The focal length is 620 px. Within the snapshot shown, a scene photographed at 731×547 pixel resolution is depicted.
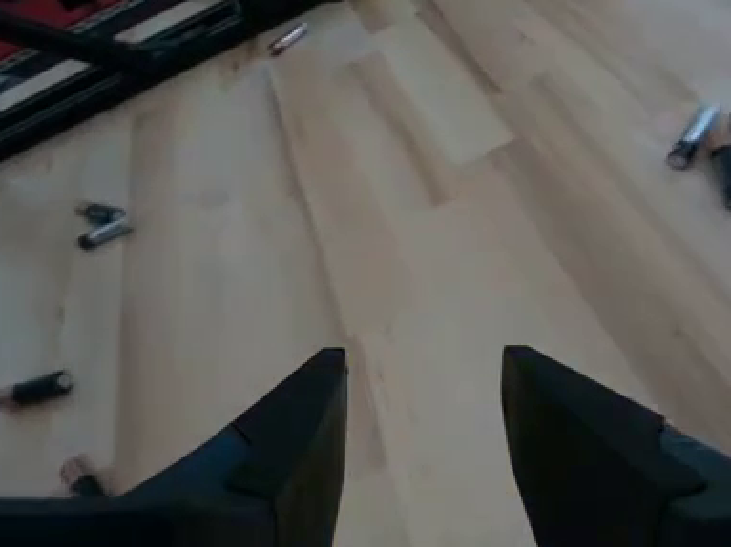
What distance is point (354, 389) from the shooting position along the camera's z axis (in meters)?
0.30

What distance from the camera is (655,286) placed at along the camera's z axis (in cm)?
27.8

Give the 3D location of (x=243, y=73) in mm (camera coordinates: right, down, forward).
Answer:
(-110, -180, 554)

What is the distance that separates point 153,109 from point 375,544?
46.0 cm

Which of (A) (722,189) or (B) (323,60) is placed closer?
(A) (722,189)

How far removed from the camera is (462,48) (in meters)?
0.46

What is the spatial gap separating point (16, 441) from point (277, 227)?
0.20 m

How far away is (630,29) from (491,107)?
0.349ft

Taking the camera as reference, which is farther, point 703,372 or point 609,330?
point 609,330

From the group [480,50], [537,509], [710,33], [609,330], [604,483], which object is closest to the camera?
[604,483]

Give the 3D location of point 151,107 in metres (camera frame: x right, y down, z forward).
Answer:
(-0.200, -0.155, 0.575)

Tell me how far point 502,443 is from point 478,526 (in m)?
0.04

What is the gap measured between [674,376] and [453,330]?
0.10 meters

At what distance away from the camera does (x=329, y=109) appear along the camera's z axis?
466 mm

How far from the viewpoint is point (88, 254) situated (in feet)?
1.48

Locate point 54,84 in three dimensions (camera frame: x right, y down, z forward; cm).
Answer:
(-32.5, -19.7, 63.7)

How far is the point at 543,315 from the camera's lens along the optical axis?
28.8 centimetres

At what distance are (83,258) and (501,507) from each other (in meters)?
0.35

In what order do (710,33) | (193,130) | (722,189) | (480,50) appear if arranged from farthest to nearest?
(193,130) → (480,50) → (710,33) → (722,189)

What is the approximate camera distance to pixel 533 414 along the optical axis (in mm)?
89

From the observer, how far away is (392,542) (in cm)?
24.5

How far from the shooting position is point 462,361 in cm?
28.7

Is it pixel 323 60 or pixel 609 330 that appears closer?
pixel 609 330
